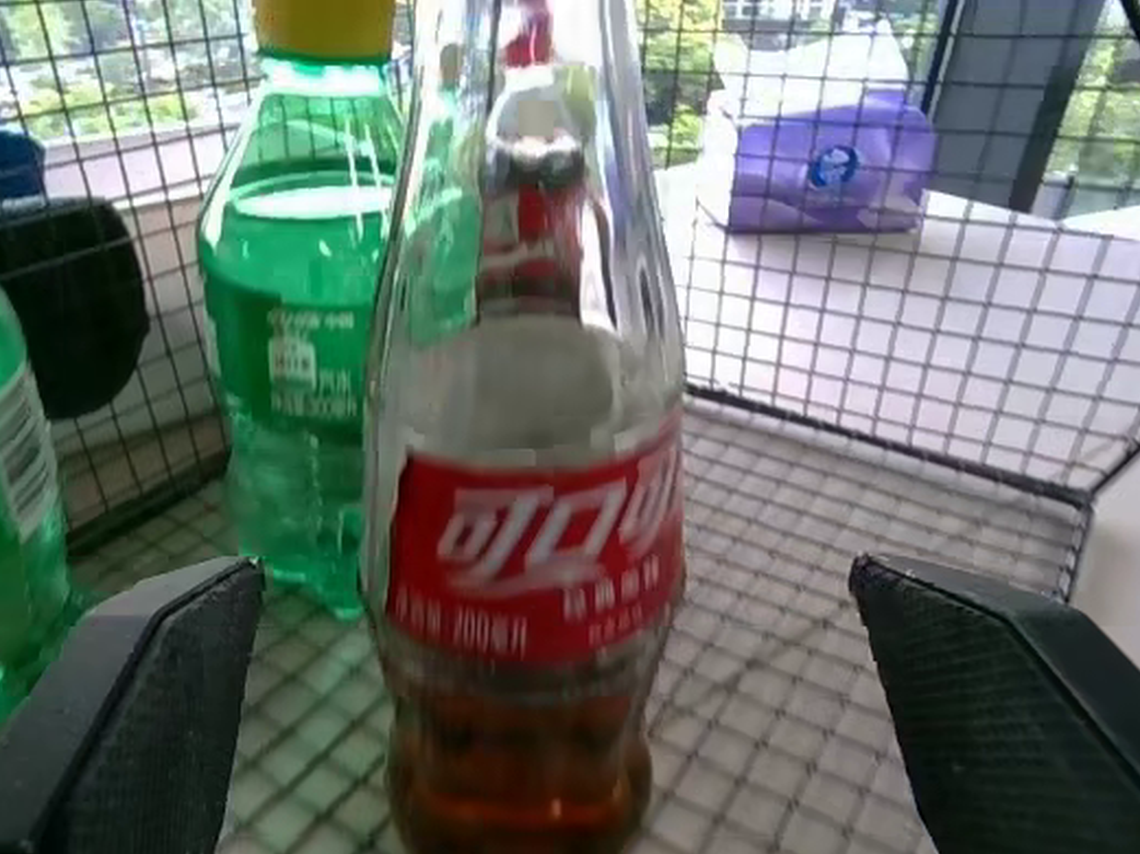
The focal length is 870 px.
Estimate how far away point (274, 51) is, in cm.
17.5
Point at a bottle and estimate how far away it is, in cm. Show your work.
Pixel: (524, 498)
Endpoints: (368, 455), (679, 455)
Apparent size = 679 - 368 = 311 px
Actual size ~ 4.5 cm
Depth = focal length * actual size / apparent size = 870 * 4.5 / 311 = 12.6 cm
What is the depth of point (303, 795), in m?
0.196
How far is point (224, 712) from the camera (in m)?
0.088
